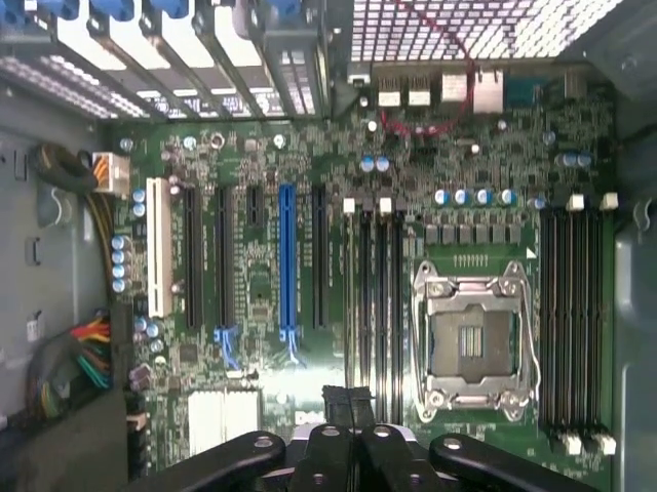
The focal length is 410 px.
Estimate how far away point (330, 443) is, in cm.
9.4
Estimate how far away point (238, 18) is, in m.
0.151
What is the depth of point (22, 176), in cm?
19.8
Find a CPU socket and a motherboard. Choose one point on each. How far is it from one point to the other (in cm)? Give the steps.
CPU socket: pixel (475, 328), depth ≈ 25.6 cm
Motherboard: pixel (427, 267), depth ≈ 25.9 cm
Difference in the image plane ≈ 4.9 cm
Depth difference = 25.9 − 25.6 = 0.3 cm
Total distance = √(difference in the image plane² + depth difference²) = √(4.9² + 0.3²) = 4.9 cm
